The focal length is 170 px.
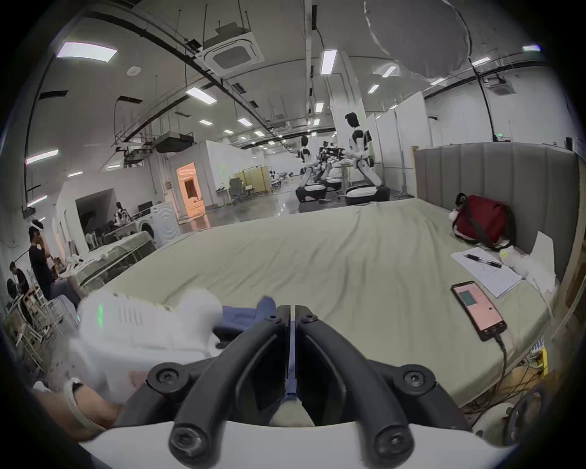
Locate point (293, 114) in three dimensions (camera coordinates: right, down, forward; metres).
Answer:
(0.031, -5.957, 7.273)

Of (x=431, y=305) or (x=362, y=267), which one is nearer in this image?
(x=431, y=305)

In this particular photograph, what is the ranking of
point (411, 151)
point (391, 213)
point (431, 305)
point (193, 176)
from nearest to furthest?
point (431, 305) < point (391, 213) < point (411, 151) < point (193, 176)

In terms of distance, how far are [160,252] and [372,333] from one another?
1.302m

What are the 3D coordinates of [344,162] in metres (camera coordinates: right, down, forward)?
(1.170, -1.631, 3.606)

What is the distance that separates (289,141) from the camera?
7.450 m

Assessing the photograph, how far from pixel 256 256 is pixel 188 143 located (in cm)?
775.9

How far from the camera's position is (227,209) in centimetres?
586.0

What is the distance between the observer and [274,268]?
54.7 centimetres

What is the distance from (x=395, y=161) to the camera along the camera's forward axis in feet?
9.837

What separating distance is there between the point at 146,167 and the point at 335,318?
9089 millimetres

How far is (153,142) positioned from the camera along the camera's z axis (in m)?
4.635

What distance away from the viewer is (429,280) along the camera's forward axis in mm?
326

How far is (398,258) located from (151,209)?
3090mm

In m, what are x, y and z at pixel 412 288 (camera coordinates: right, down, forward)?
(0.275, 0.123, 0.325)

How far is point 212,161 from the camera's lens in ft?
20.931

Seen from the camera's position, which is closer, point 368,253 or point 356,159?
point 368,253

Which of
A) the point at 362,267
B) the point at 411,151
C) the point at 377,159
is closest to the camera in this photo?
the point at 362,267

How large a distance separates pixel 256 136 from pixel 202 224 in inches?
206.57

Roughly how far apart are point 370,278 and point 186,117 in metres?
10.087

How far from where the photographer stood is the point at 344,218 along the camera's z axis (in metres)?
0.917

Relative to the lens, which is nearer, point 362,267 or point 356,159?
point 362,267

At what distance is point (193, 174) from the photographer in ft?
21.705
